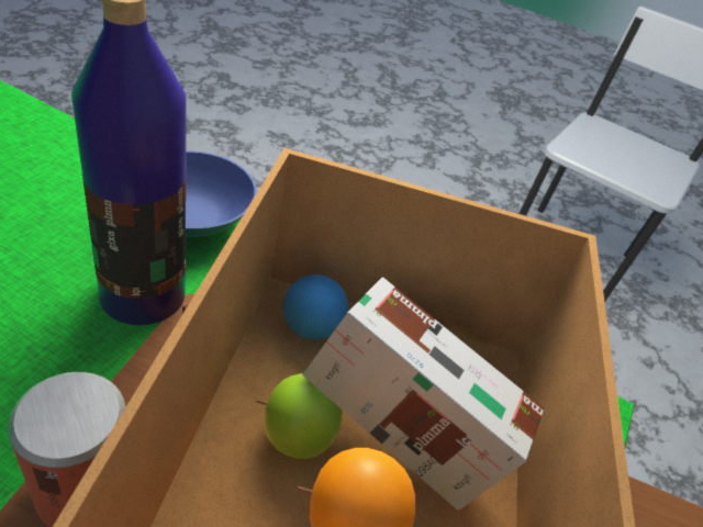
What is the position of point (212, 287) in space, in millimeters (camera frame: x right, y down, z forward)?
(-101, 17, 431)

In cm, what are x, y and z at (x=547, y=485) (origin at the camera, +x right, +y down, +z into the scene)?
(15.3, 17.4, 47.9)

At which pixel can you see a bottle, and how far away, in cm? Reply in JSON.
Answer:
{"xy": [133, 168], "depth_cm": 47.1}

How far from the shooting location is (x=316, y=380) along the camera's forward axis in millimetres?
494

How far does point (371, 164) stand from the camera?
8.566 ft

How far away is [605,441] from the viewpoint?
0.405 metres

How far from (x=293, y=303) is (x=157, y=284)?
13.2cm

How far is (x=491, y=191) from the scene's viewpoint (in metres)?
2.627

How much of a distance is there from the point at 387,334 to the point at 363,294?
214 mm

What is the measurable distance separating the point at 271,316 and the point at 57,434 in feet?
0.916

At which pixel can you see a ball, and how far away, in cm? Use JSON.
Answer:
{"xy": [314, 306], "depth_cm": 58.0}

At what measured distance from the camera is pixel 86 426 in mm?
392

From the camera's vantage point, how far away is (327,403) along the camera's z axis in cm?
49.3

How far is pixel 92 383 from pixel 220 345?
121 mm

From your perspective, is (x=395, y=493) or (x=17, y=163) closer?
(x=395, y=493)

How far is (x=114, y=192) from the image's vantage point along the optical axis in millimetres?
486

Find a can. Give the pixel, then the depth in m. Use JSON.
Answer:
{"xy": [62, 435], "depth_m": 0.384}

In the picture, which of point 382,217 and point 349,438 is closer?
point 349,438

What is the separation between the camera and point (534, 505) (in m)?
0.493

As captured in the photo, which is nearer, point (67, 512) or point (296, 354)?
point (67, 512)

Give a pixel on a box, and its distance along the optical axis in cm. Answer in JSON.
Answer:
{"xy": [425, 395], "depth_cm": 44.7}
